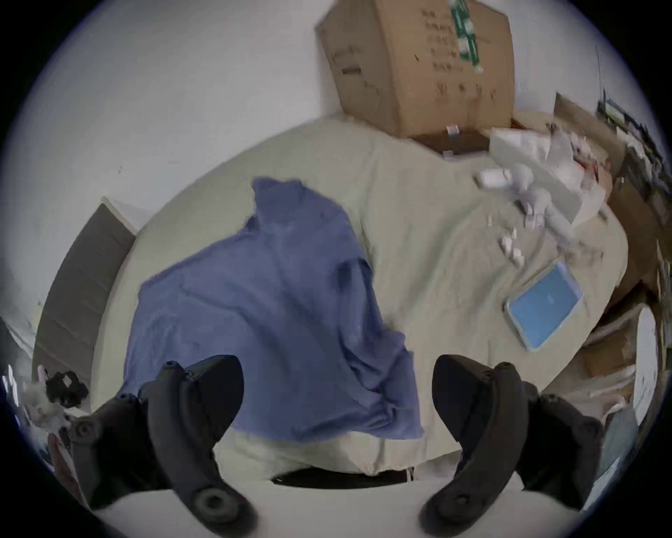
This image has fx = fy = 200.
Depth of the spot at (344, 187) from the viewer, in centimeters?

I'd say 39 cm.

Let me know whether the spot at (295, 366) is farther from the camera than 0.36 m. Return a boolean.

False

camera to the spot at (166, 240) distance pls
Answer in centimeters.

55 cm from the camera.

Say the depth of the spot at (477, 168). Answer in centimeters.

Somewhere near 33 cm.

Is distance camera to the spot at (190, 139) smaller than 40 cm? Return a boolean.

False

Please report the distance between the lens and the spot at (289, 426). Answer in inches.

The spot at (289, 426) sits about 6 in away.

